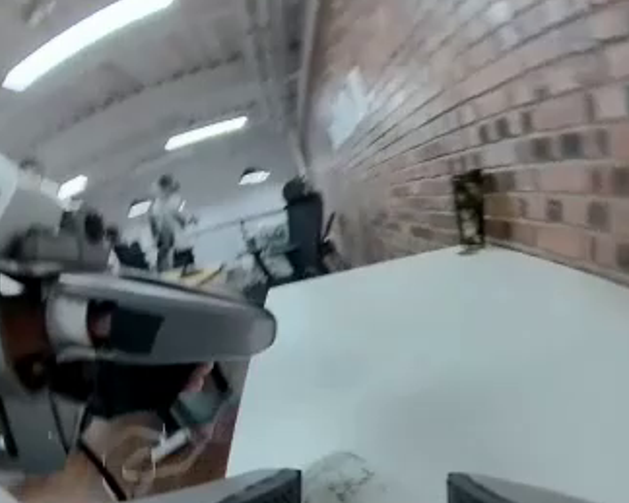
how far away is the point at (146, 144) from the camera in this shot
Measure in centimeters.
462.0 centimeters
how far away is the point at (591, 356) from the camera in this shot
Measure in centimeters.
21.6 centimeters
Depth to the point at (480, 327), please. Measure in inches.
13.3 inches
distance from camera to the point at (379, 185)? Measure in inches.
65.8 inches
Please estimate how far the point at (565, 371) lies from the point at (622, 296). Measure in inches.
9.5 inches
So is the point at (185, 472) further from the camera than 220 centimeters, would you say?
nope
